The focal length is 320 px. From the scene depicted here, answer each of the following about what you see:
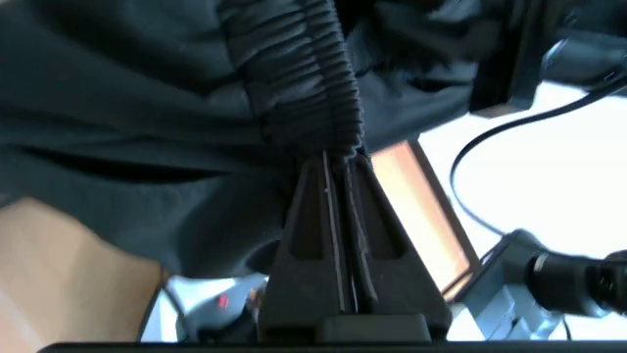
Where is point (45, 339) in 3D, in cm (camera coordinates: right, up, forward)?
(-73.5, -45.4, 88.1)

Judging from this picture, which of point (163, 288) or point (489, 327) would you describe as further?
point (163, 288)

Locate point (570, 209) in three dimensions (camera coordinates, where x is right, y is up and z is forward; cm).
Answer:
(107.0, -13.2, 128.4)

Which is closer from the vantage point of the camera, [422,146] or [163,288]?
[163,288]

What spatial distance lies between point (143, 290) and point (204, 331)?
0.923 feet

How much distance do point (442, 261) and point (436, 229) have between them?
16.8 cm

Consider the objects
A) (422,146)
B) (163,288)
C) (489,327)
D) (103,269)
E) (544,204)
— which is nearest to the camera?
(489,327)

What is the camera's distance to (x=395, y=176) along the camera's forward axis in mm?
1641

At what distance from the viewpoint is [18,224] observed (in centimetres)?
89.9

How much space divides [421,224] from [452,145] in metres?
0.433

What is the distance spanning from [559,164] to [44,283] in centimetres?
181.7

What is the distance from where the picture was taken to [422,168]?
1727mm

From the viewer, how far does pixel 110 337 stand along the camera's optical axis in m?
0.936

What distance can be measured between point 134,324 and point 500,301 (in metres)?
1.025

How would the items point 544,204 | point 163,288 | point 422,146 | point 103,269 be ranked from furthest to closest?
point 422,146 → point 544,204 → point 103,269 → point 163,288

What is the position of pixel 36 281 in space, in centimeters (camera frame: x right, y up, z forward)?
(-77.5, -29.8, 89.7)

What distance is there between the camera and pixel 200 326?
868 millimetres

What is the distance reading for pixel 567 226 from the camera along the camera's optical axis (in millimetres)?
1319

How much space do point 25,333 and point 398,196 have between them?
1478 mm

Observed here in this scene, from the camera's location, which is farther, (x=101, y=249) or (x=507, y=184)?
(x=507, y=184)

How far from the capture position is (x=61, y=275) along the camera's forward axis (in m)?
0.924

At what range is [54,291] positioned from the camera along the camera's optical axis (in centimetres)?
91.1

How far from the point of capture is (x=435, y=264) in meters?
1.650
